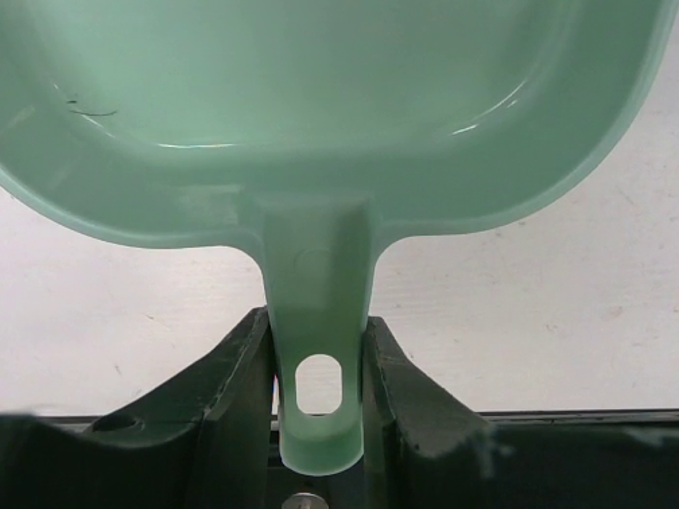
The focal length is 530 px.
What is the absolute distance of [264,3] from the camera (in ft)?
0.365

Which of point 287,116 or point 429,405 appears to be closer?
point 429,405

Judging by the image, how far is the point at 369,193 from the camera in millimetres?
115

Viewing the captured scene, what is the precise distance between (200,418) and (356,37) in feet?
0.278

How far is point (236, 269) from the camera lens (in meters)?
0.267

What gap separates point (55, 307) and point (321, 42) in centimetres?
23.3

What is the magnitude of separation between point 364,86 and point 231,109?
0.102 ft

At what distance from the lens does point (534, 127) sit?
0.386 feet

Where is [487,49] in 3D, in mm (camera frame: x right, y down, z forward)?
(33, -46, 118)

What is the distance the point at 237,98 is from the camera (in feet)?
0.397

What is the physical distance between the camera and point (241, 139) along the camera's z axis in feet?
0.409

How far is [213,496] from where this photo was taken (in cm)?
7.4

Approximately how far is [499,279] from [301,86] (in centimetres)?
17.7

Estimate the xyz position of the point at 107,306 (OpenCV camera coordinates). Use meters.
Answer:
(-0.123, 0.028, 0.279)

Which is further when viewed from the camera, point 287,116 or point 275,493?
point 275,493

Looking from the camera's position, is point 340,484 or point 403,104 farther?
point 340,484

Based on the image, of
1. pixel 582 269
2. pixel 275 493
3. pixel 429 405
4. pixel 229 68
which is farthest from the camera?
pixel 275 493

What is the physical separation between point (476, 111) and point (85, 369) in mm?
268

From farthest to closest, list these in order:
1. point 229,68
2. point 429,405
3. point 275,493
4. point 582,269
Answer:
1. point 275,493
2. point 582,269
3. point 229,68
4. point 429,405

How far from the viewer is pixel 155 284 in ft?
0.891

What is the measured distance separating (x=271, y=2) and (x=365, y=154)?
0.038 m

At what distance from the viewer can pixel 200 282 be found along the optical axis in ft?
0.888

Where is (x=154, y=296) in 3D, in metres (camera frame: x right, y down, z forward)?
(-0.097, 0.022, 0.275)
